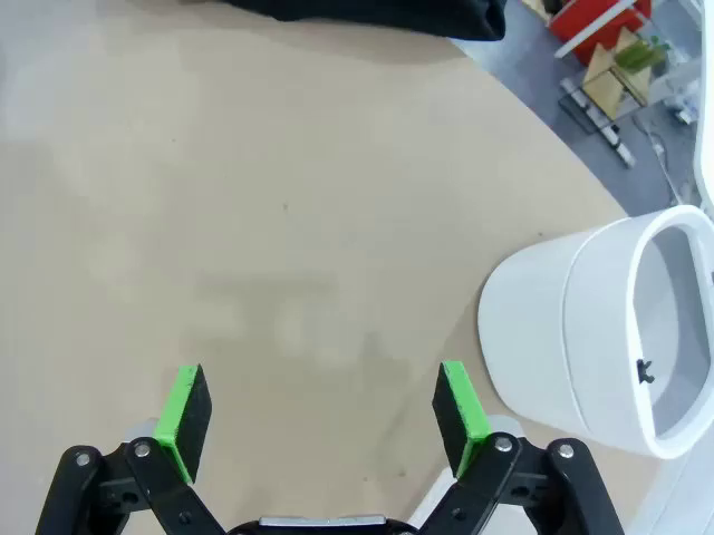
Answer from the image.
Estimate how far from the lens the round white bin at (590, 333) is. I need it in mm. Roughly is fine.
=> 172 millimetres
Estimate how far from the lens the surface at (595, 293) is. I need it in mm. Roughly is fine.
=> 171 millimetres
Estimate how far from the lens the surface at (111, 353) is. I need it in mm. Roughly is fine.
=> 219 millimetres
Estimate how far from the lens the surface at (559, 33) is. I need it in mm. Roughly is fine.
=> 1495 millimetres
